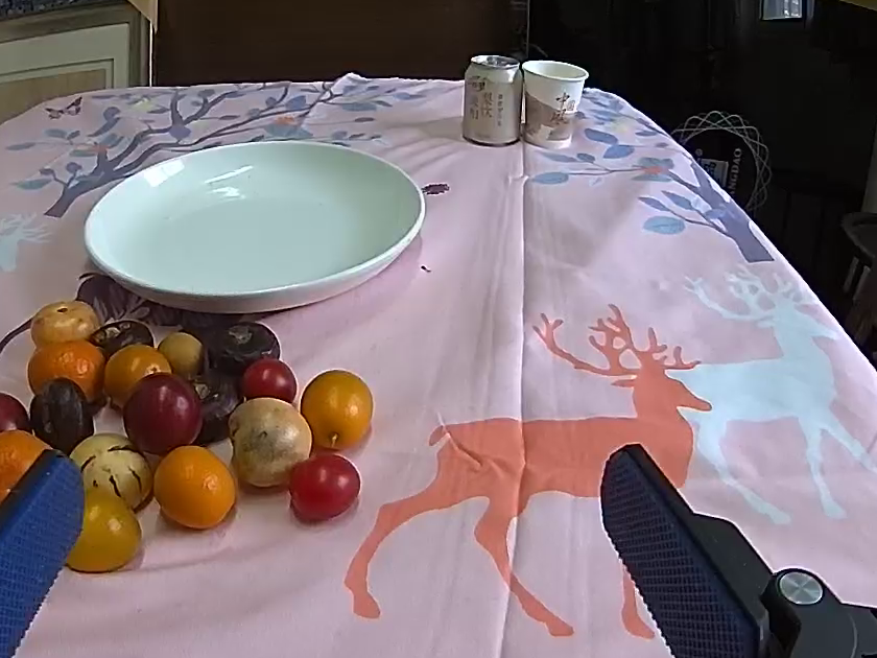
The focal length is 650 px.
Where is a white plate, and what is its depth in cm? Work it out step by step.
Location: (258, 227)
Edges: (84, 233), (420, 222)
Span in pixels = √((420 − 84)² + (233 − 222)²) = 336 px
Physical span ≈ 25.1 cm
Distance = focal length × physical span ÷ span in pixels = 650 × 25.1 ÷ 336 = 48.6 cm
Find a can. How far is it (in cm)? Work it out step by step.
Location: (496, 76)
Edges: (492, 55), (492, 144)
Span in pixels = 144 − 55 = 89 px
Physical span ≈ 9.7 cm
Distance = focal length × physical span ÷ span in pixels = 650 × 9.7 ÷ 89 = 70.8 cm
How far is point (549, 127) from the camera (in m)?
0.659
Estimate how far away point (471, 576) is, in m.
0.239
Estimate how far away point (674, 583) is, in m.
0.078
